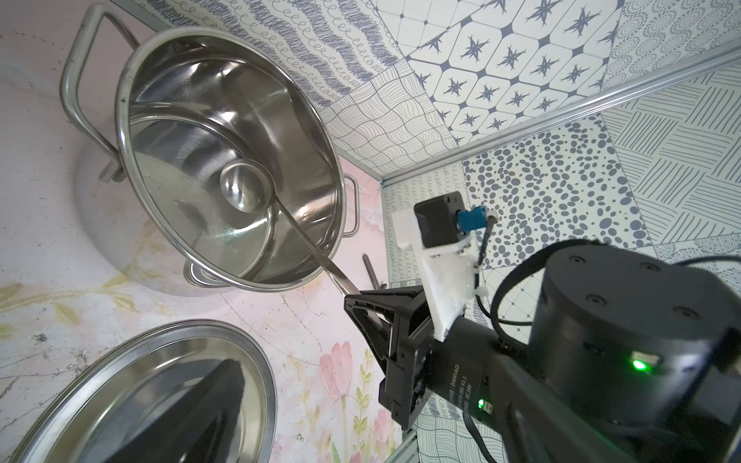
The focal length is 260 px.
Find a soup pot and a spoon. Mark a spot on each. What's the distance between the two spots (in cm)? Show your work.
Soup pot: at (209, 107), depth ≈ 37.4 cm
Spoon: at (248, 185), depth ≈ 34.8 cm
Gap across the image ≈ 12.9 cm
Depth gap = 37.4 - 34.8 = 2.6 cm
Straight-line distance = √(gap across the image² + depth gap²) = √(12.9² + 2.6²) = 13.2 cm
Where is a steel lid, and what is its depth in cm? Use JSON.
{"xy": [129, 386], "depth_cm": 27.4}
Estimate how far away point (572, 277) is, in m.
0.123
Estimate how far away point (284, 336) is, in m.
0.452
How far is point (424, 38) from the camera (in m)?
0.466
